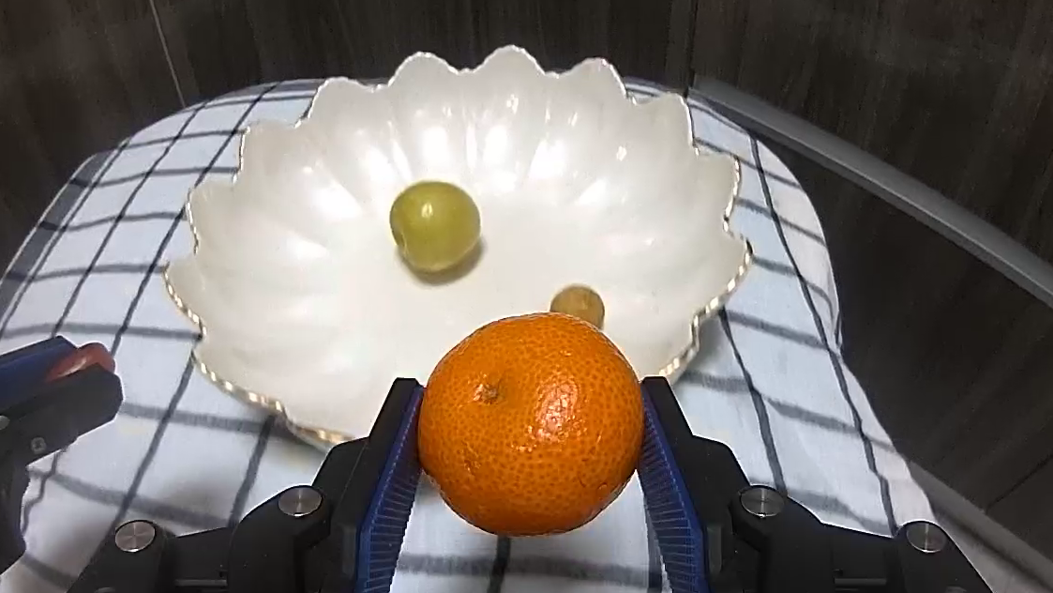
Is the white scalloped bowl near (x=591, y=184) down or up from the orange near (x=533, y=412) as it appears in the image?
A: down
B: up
B
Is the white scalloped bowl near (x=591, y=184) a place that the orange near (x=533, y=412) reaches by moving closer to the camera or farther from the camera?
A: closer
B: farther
B
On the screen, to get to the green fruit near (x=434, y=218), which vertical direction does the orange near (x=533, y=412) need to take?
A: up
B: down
A
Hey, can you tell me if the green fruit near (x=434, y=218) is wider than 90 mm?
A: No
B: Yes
A
